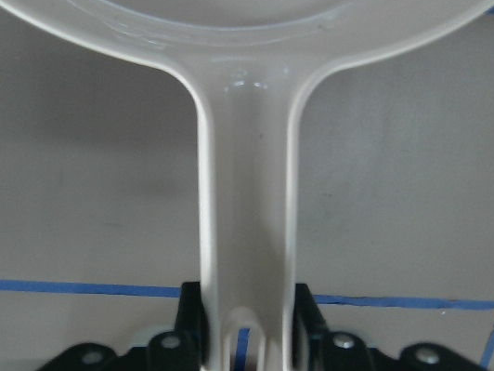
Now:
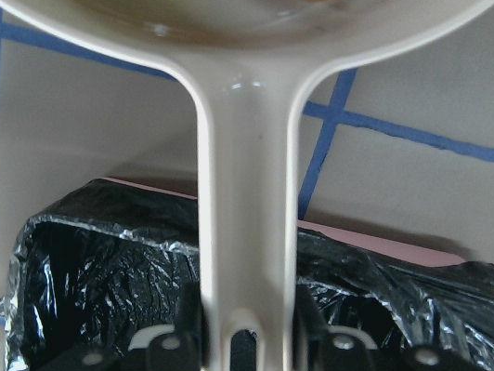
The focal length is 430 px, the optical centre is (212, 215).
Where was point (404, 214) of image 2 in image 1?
out of view
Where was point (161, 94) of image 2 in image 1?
[93, 323]
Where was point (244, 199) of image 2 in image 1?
moved
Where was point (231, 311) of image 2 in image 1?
moved
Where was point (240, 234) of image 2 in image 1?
moved
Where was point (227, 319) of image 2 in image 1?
moved
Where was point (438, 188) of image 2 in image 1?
hidden
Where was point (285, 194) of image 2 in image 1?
moved
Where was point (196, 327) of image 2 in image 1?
on the gripper
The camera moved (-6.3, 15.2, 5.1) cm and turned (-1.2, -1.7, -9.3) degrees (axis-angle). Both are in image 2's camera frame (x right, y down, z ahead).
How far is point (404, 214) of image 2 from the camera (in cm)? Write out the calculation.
Same point in image 1: out of view, so can't triangulate
Depth ≈ 32.9 cm
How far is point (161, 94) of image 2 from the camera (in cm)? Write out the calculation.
Same point in image 1: (93, 323)
Lens distortion: small
Without the rotation = (93, 323) rotated by (1.2, 1.7, 9.3) degrees = (92, 293)
Shift in y = 293 - 94 = 199 px
Pixels from centre = 293 - 215 = 78 px
Depth = (focal length · move down - pixels from centre · move ahead) / shift = (430 · 15.2 - 78 · 5.1) / 199 = (6536 - 397.8) / 199 = 6138.2 / 199 = 30.8 cm
